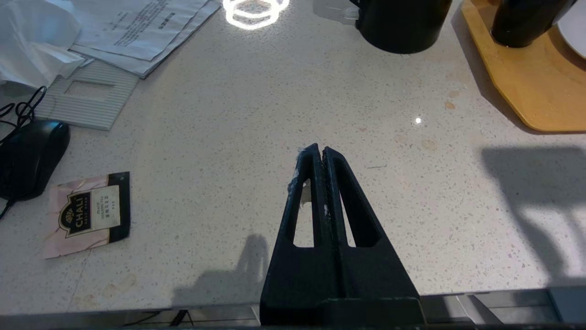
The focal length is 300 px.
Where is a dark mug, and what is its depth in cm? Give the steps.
Pixel: (399, 24)
Endpoints: (356, 26), (441, 26)
Span in pixels = 441 - 356 = 85 px
Physical span ≈ 13.0 cm
Depth = focal length × physical span / span in pixels = 300 × 13.0 / 85 = 45.9 cm
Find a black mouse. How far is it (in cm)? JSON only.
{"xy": [33, 147], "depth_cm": 36.1}
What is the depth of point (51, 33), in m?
0.470
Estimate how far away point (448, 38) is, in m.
0.495
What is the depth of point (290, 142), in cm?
39.3
